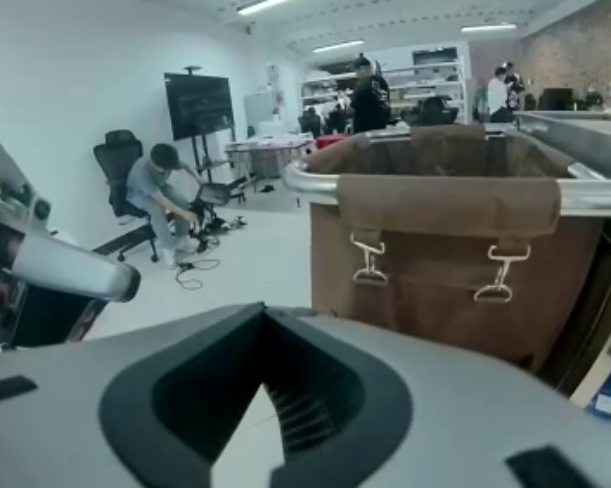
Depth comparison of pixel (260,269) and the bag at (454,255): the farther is pixel (260,269).
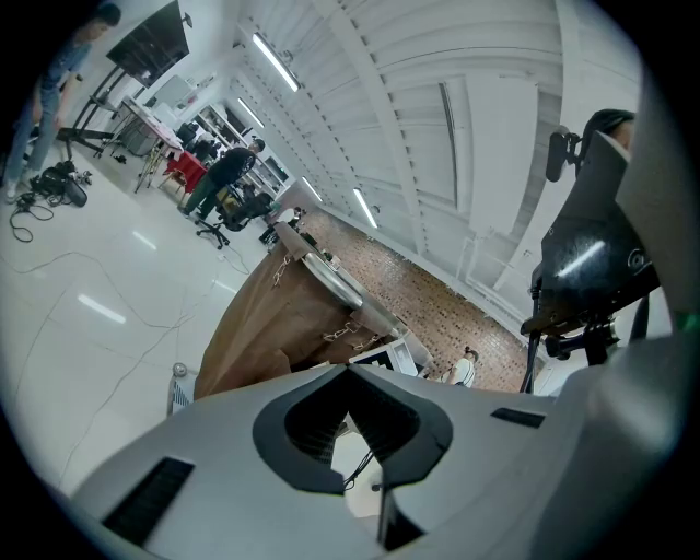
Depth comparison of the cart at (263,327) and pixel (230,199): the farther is pixel (230,199).
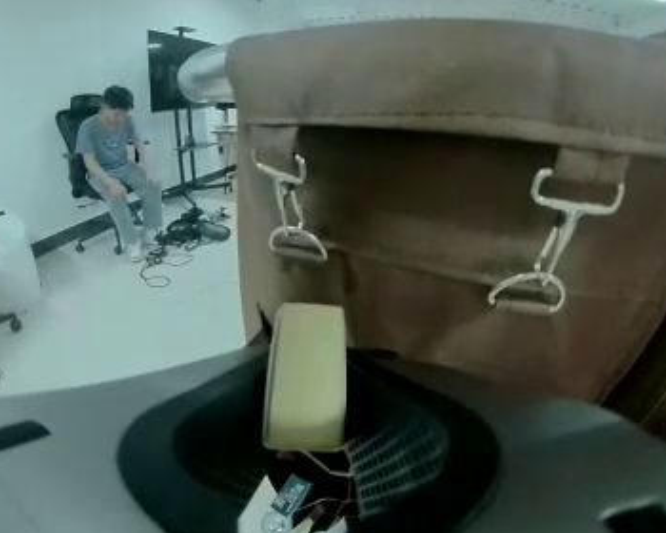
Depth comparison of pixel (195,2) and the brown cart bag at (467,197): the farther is pixel (195,2).
